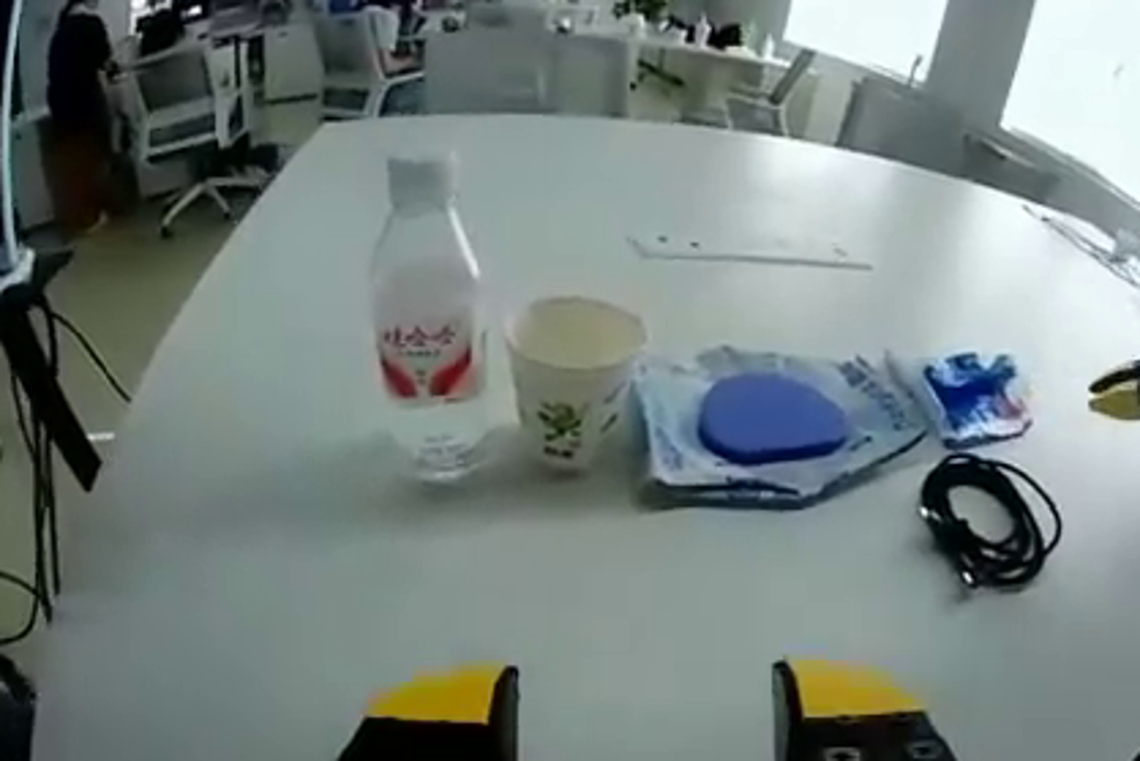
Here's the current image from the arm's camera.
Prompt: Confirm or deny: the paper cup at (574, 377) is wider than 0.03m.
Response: Yes.

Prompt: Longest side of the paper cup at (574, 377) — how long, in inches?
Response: About 3.8in.

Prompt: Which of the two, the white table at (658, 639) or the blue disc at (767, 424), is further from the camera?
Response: The blue disc.

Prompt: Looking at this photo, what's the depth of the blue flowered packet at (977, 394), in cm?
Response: About 43.5cm.

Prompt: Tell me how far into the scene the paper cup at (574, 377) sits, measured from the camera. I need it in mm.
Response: About 280mm.

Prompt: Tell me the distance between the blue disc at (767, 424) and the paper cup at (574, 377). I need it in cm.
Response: About 14.4cm.

